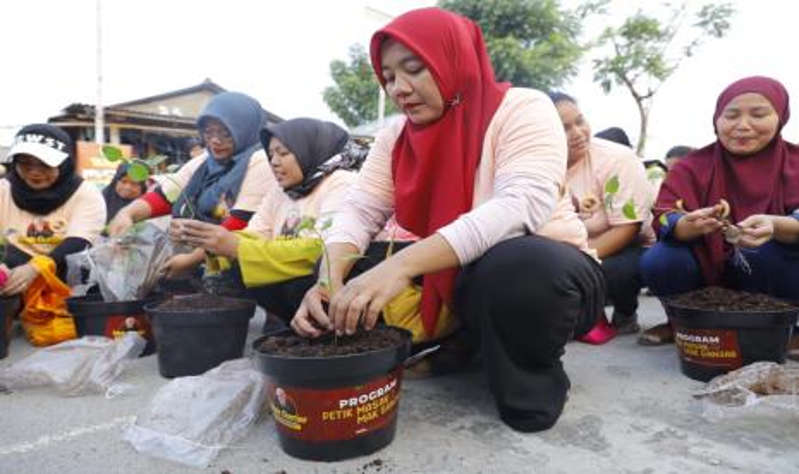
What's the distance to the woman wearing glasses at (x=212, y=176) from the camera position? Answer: Roughly 2.770 m.
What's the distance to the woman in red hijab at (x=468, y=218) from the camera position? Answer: Roughly 1.571 m.
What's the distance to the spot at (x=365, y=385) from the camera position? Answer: Roughly 1.460 m.
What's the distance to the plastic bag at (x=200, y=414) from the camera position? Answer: Roughly 1.604 m.
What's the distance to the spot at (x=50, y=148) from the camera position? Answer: Roughly 2.665 m.
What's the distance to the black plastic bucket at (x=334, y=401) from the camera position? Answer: Roughly 1.444 m.
